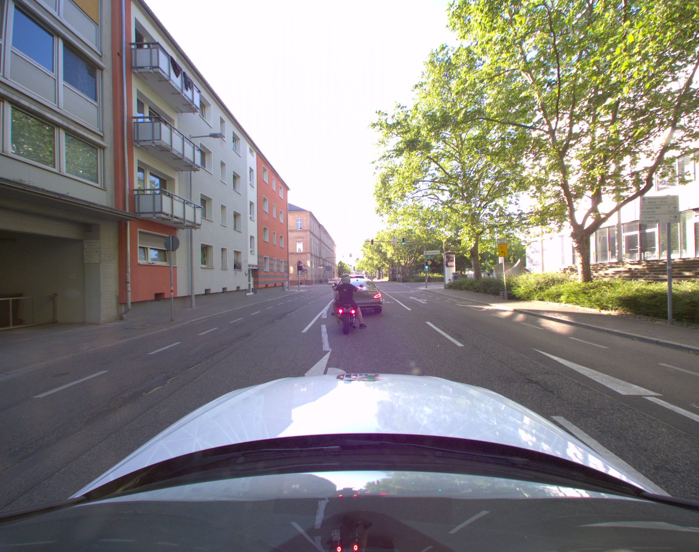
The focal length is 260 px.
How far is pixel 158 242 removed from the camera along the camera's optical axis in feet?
38.2

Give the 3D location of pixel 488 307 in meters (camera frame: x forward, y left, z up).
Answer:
(12.21, -6.24, -1.54)

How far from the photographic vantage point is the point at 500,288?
1590 centimetres

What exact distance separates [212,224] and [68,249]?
675 cm

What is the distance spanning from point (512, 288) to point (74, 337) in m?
18.4

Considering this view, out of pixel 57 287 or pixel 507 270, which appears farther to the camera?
pixel 507 270

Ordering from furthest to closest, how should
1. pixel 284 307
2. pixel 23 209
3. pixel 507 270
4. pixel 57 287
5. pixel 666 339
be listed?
pixel 507 270 → pixel 284 307 → pixel 57 287 → pixel 23 209 → pixel 666 339

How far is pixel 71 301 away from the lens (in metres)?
9.06

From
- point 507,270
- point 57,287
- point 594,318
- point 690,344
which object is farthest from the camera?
point 507,270

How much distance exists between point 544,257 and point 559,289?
2349cm

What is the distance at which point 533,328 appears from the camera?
747 centimetres

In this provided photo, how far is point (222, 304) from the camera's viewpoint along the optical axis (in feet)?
49.3

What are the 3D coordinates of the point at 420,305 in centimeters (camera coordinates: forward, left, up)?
(1330, -337, -155)

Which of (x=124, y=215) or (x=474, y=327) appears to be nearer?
(x=474, y=327)

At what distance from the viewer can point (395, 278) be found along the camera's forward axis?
71306mm

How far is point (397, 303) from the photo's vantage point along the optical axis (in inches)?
558

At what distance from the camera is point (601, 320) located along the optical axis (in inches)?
317

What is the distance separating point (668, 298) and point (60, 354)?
603 inches

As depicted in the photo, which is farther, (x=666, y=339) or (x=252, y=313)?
(x=252, y=313)

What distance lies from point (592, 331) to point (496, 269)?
11.6 meters

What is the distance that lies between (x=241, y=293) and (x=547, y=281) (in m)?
19.0

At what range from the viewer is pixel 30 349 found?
6025 mm

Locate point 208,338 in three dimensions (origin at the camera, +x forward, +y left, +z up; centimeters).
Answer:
(700, 391, -168)
